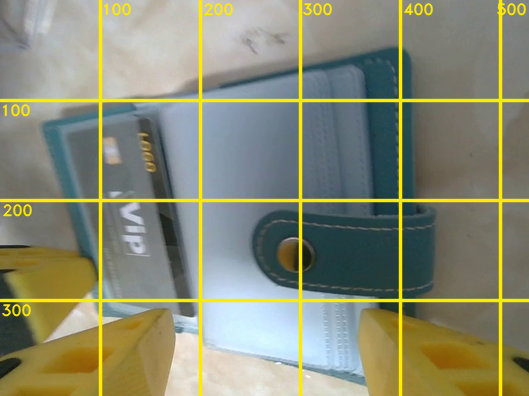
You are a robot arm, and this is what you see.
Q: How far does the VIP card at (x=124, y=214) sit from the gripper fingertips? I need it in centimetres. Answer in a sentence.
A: The VIP card at (x=124, y=214) lies roughly 8.2 centimeters from the fingertips.
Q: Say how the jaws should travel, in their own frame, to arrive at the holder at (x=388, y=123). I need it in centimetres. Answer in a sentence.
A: In the end effector's own frame, reaching the holder at (x=388, y=123) takes a move of 3.1 centimeters right, 5.4 centimeters up and 1.4 centimeters forward.
